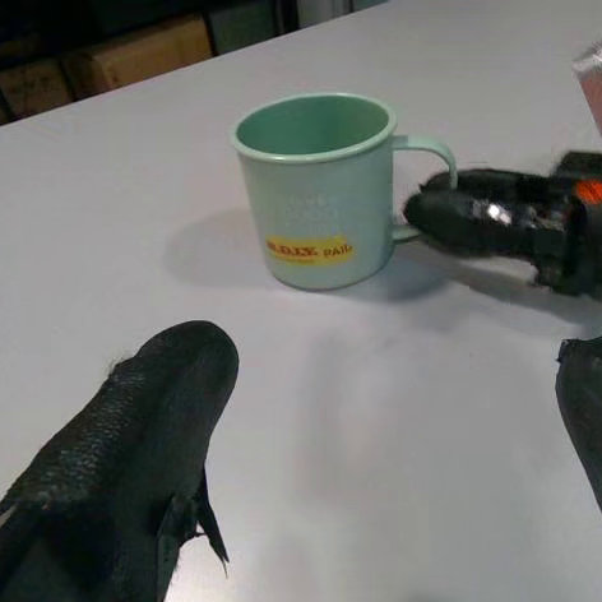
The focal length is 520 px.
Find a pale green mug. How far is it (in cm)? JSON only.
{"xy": [345, 223], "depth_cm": 26.5}
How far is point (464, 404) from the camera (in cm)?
23.0
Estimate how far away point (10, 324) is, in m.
0.30
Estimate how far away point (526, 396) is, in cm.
23.0
